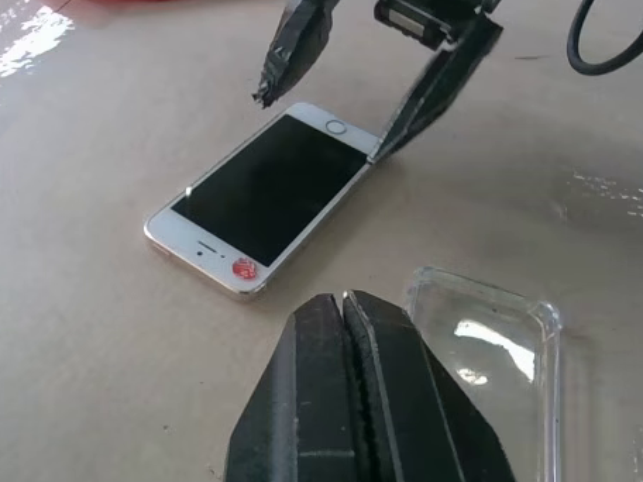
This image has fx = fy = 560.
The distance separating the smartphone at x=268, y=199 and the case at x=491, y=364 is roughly 0.114 m.
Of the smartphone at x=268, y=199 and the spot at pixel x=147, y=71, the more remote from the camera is the spot at pixel x=147, y=71.
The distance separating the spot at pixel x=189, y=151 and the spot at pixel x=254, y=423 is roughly 0.217 m.
